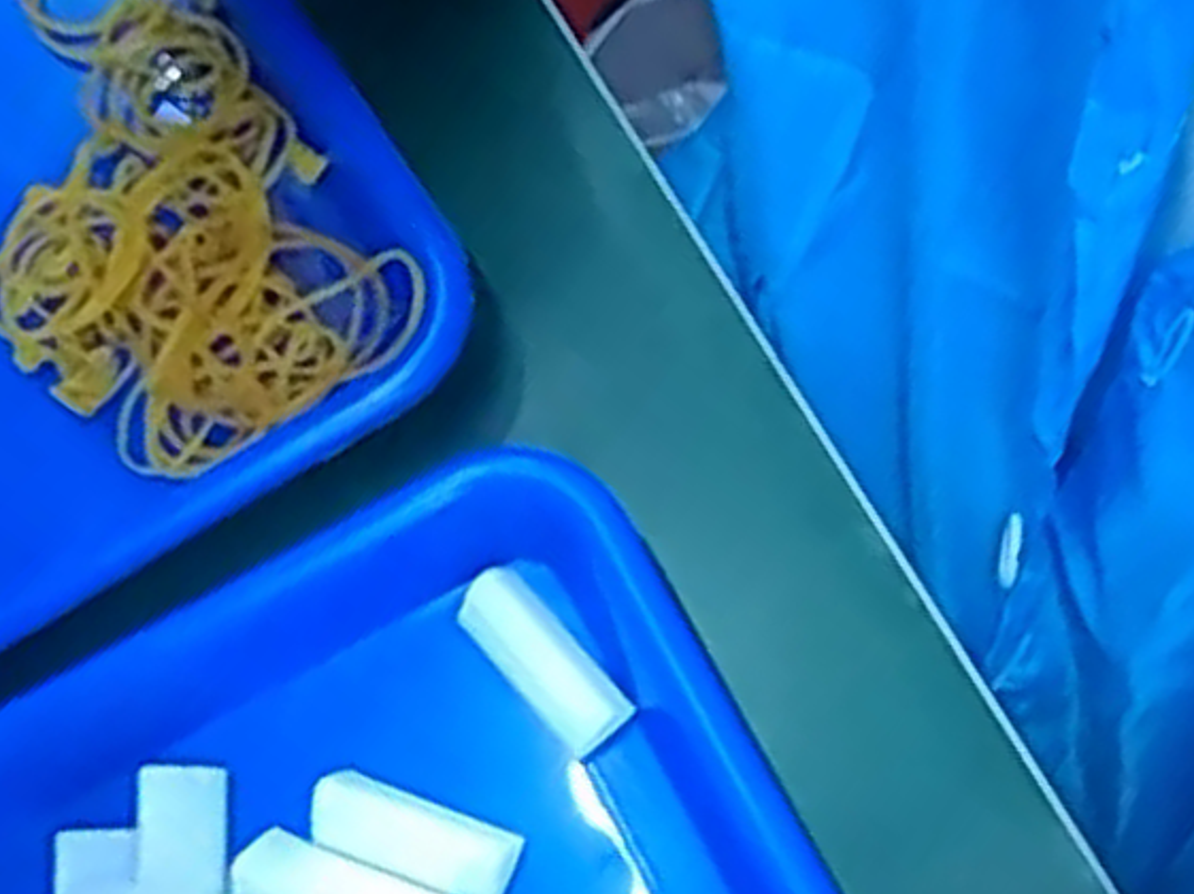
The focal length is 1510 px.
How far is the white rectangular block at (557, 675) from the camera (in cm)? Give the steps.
Endpoints: (472, 580), (610, 740)
Physical size ≈ 4.9 cm
Size in pixels = √((610 − 472)² + (740 − 580)²) = 211 px
Depth = focal length × physical size ÷ size in pixels = 1510 × 4.9 ÷ 211 = 35.1 cm
